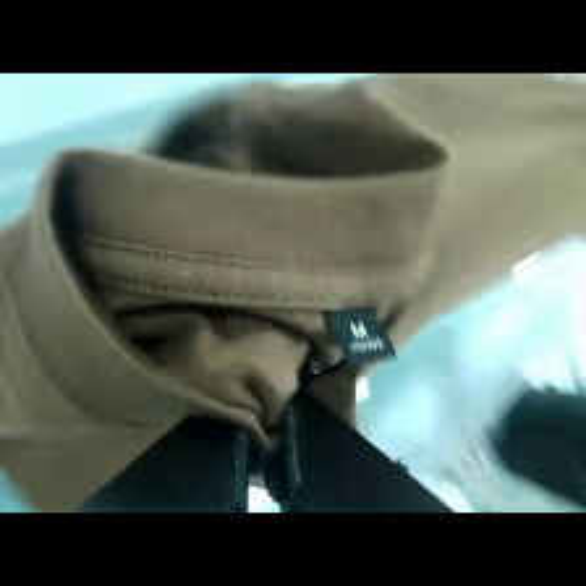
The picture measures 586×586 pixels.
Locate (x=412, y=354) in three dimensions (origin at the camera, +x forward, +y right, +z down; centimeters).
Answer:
(50.3, 11.1, 4.1)

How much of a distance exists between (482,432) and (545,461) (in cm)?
5.7

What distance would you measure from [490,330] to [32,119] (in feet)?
1.378

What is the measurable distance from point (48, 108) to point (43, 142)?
0.063 feet

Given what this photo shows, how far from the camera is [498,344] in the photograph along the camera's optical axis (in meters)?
0.574

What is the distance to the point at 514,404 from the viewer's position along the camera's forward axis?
0.562m

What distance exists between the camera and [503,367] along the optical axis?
1.895 ft

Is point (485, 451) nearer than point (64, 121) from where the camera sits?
No

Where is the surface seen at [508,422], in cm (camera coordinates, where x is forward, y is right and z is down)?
(54.7, 20.5, 10.4)

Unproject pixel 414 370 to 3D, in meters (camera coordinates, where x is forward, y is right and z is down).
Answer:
(0.505, 0.114, 0.054)

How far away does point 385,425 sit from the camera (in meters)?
0.481

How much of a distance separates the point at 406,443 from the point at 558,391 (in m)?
0.167

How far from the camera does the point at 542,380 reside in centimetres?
61.8

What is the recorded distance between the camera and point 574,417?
1.675 feet

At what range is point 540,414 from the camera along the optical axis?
531 millimetres

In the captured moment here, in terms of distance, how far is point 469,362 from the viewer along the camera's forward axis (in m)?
0.548

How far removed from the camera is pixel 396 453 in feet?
1.596

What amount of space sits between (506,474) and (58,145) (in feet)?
1.437

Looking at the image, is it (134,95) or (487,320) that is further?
(487,320)

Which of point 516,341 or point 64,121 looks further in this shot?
point 516,341

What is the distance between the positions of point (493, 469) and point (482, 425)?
1.51 inches
